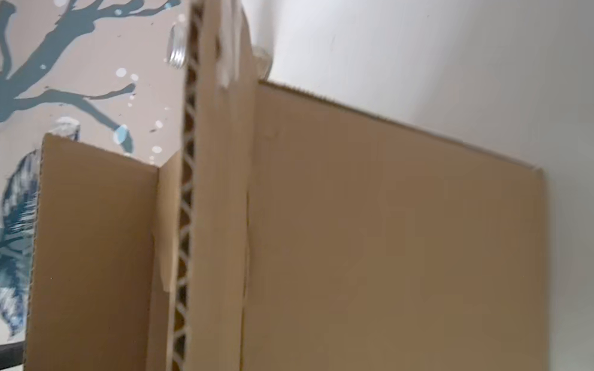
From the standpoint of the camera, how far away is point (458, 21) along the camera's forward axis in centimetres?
27.8

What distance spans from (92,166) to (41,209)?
1.28 inches

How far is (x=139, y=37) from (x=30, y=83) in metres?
0.17

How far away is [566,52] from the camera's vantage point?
21.7 centimetres

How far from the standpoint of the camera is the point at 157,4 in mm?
655

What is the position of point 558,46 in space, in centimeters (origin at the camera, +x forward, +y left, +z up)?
(22.1, -12.9, 6.2)

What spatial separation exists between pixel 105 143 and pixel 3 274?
25.1 cm

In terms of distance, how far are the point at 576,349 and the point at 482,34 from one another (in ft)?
0.56

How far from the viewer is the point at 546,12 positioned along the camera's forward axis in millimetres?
230

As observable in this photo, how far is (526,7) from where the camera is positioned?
0.790 ft

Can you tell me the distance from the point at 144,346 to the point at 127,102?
1.712 feet

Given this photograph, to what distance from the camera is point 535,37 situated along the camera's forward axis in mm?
232

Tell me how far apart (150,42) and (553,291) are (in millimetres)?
634

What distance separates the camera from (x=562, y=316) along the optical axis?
0.19 metres

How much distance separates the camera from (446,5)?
28.9 cm

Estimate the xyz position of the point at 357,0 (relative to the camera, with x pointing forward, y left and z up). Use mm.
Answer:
(377, -50, 146)

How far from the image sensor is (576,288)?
7.50 inches

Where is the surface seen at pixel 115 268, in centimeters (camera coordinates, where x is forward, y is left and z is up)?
(20.6, 9.8, -4.2)
